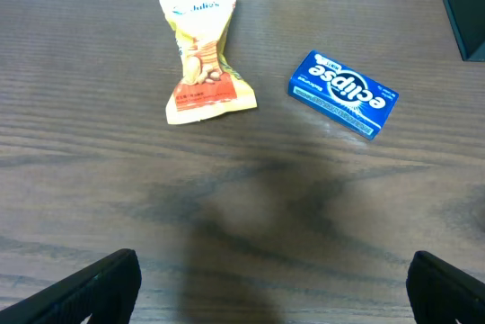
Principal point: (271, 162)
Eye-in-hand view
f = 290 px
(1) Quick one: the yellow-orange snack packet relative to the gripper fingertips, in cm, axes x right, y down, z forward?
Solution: (-4.2, -8.5, 11.5)
